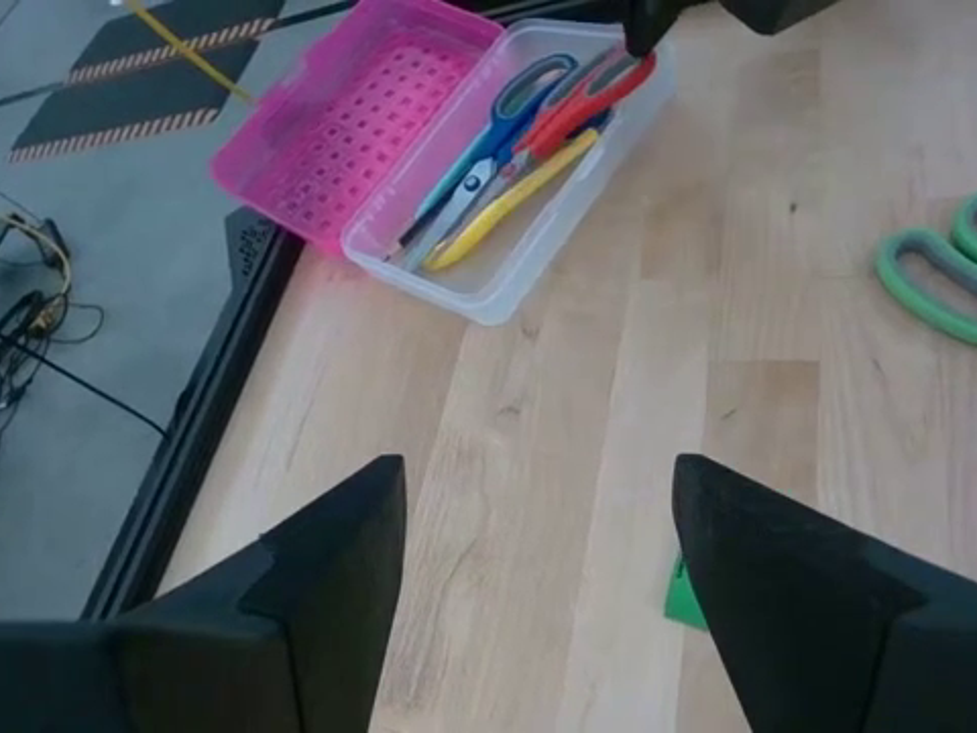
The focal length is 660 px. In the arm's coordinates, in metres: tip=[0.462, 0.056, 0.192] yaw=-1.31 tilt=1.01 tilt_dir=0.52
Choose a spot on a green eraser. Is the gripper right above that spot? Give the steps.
Green eraser: at (678, 603)
Where the gripper would land: (695, 683)
Gap right in the picture ≈ 0.000 m
Gap up in the picture ≈ 0.030 m
Picture right, in the arm's axes = (cos(yaw), sin(yaw)) = (cos(-1.31), sin(-1.31)) = (0.258, -0.966)
Picture up, in the arm's axes = (-sin(yaw), cos(yaw)) = (0.966, 0.258)
Move = gap right × picture right + gap up × picture up = 0.000 × (0.258, -0.966) + 0.030 × (0.966, 0.258) = (0.029, 0.008) m
New position = tip + move = (0.462, 0.056) + (0.029, 0.008) = (0.491, 0.064) m
Distance to move = √(0.029² + 0.008²) = 0.030 m
Lined up (within 0.02 m)? 0.030 ≥ 0.02, so no
